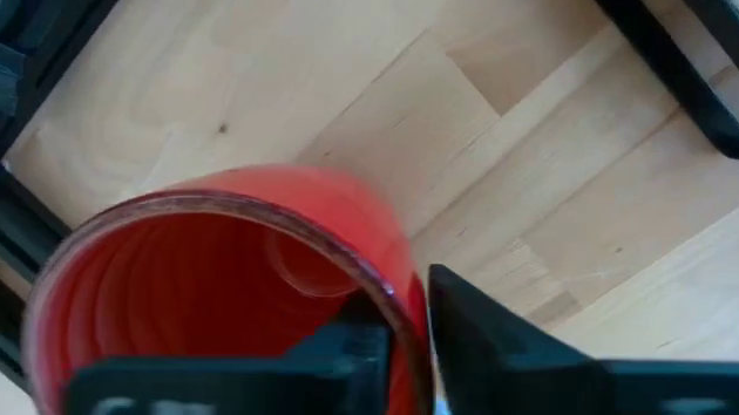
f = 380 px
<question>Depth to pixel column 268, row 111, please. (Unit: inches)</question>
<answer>6.6 in</answer>
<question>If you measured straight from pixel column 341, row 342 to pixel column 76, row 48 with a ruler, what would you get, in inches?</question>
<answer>7.3 in</answer>
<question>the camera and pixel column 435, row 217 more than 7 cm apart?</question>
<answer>yep</answer>
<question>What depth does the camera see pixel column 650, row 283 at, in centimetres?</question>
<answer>16.8 cm</answer>
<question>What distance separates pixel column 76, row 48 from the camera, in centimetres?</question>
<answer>16.7 cm</answer>
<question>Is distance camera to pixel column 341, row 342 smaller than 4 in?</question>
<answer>yep</answer>
